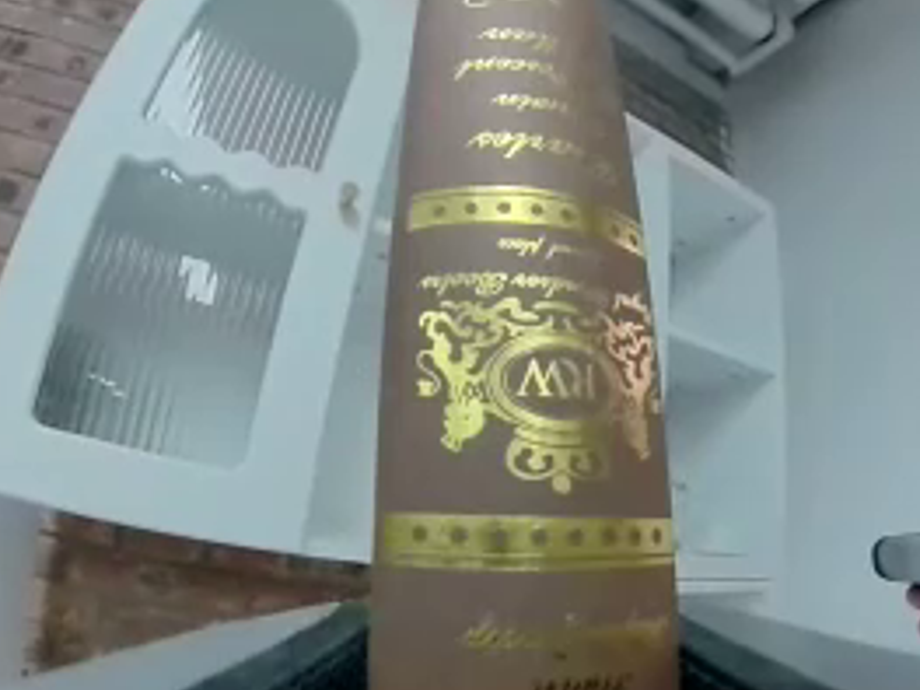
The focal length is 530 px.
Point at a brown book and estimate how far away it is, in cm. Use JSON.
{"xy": [515, 502], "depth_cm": 7.0}
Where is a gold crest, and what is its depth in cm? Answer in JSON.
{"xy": [522, 383], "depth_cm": 7.5}
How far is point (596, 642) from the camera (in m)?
0.066
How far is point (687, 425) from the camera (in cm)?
92.3
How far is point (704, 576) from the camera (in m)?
0.654
